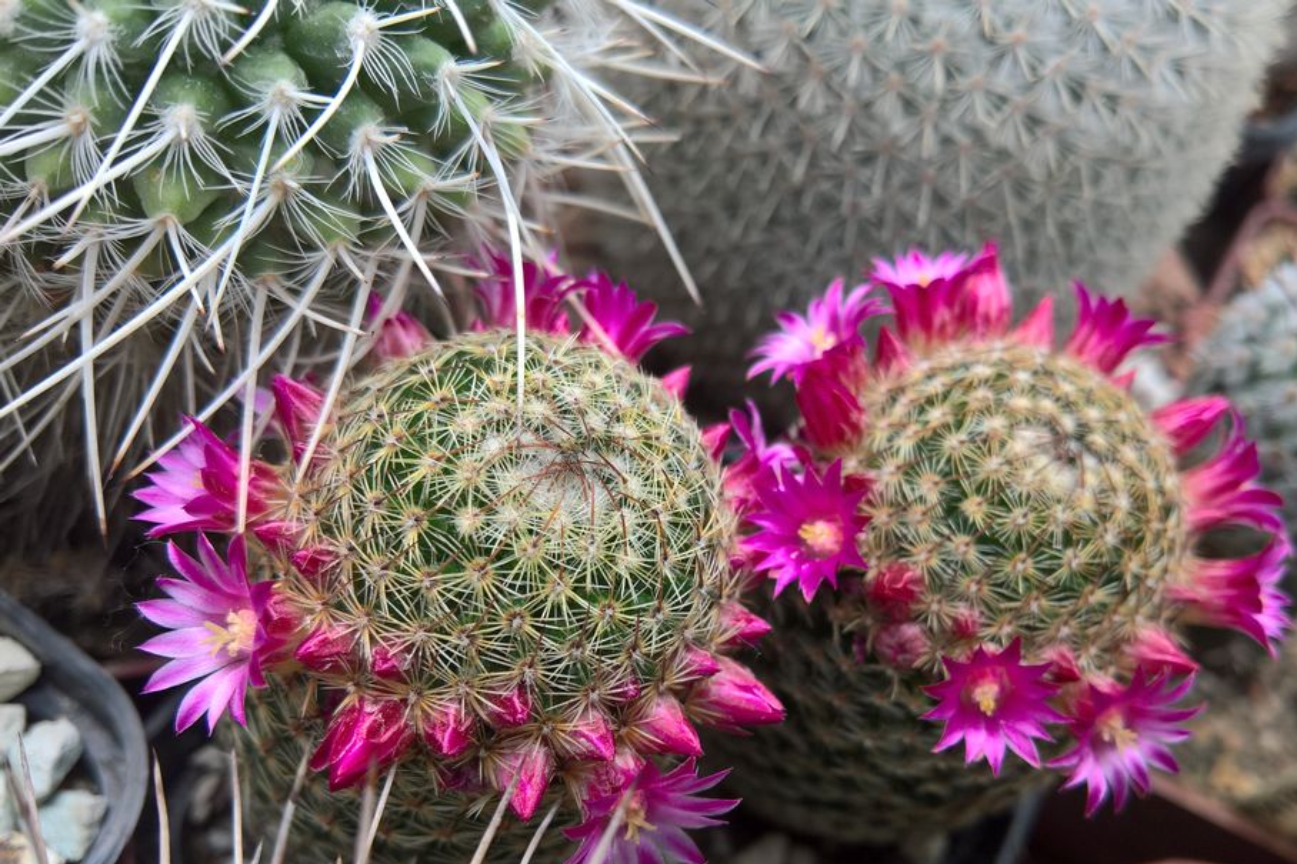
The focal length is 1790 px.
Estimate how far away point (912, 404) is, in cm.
18.1
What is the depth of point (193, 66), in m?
0.161
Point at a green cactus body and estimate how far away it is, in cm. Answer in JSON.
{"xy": [979, 556], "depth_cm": 17.3}
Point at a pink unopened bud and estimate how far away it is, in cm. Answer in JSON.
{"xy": [733, 699], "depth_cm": 16.8}
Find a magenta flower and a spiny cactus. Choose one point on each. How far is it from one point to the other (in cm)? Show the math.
Magenta flower: pixel (212, 631), depth ≈ 16.1 cm
Spiny cactus: pixel (473, 590), depth ≈ 15.5 cm
Gap across the image ≈ 2.4 cm
Depth gap = 16.1 - 15.5 = 0.6 cm
Straight-line distance = √(gap across the image² + depth gap²) = √(2.4² + 0.6²) = 2.5 cm
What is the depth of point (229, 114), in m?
0.161
